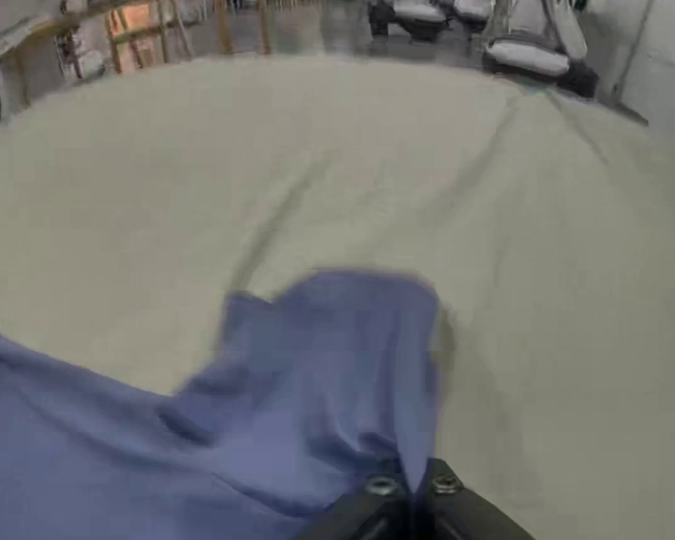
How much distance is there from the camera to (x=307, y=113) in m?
0.47

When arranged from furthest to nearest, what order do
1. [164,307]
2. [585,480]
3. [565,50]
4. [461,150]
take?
[565,50] > [461,150] > [164,307] > [585,480]

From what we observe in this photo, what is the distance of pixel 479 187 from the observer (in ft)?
1.11

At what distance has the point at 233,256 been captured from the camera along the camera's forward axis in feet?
0.92

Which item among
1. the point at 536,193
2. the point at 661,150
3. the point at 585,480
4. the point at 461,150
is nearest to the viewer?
the point at 585,480

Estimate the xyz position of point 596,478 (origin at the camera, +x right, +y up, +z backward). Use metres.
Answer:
(0.144, -0.119, -0.144)

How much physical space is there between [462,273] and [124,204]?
13.54 inches

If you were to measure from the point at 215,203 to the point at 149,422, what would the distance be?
224 mm

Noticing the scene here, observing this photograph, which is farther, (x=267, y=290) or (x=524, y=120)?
(x=524, y=120)

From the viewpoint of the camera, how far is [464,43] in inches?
120.02

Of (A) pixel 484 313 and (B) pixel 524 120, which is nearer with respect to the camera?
(A) pixel 484 313

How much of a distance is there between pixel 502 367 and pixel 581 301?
3.88 inches

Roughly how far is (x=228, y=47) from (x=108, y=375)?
171.0cm

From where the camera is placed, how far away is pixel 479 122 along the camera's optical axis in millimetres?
463

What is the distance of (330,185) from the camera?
342 mm

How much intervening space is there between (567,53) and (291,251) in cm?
226.8

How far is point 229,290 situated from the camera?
0.839 feet

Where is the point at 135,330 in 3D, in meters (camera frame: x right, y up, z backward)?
(-0.148, -0.039, -0.236)

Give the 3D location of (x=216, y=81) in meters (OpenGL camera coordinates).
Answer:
(-0.251, 0.369, -0.639)

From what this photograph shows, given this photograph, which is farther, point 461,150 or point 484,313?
point 461,150

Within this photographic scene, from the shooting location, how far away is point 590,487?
0.14 m

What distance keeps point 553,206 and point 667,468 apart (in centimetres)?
26.7

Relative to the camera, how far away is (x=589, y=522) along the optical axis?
5.01 inches
